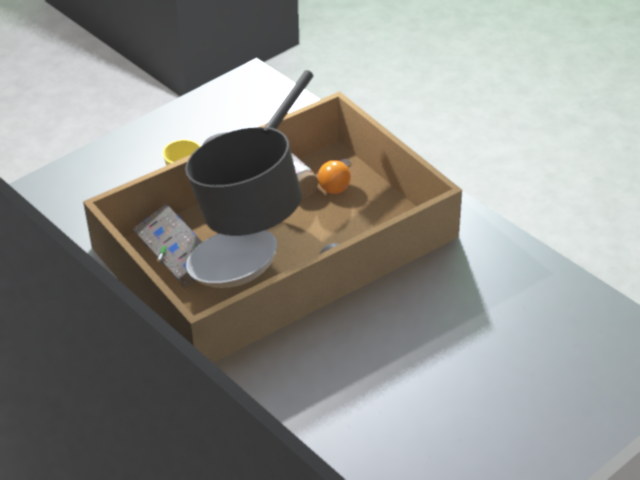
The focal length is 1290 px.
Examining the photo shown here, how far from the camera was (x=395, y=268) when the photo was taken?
245.7 centimetres

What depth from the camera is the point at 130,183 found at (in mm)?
2477

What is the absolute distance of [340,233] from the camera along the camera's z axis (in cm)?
253.4

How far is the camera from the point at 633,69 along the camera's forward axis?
454.1 centimetres

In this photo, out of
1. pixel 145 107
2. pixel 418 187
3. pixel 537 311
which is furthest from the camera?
pixel 145 107

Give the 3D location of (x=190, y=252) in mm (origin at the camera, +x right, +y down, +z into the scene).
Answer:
(-244, 24, 2429)

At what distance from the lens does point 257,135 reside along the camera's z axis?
8.160ft

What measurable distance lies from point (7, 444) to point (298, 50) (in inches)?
86.83

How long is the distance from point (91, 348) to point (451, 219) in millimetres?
751

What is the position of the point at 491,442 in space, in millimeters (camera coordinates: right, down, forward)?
(286, 337, 2144)

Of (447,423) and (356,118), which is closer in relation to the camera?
(447,423)

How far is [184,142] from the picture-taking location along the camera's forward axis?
8.613ft

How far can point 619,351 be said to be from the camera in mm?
2291

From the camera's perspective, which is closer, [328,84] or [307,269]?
[307,269]

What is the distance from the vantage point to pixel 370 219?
2.56 meters

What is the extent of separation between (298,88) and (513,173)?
1733 millimetres

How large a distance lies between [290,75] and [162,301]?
2383 mm
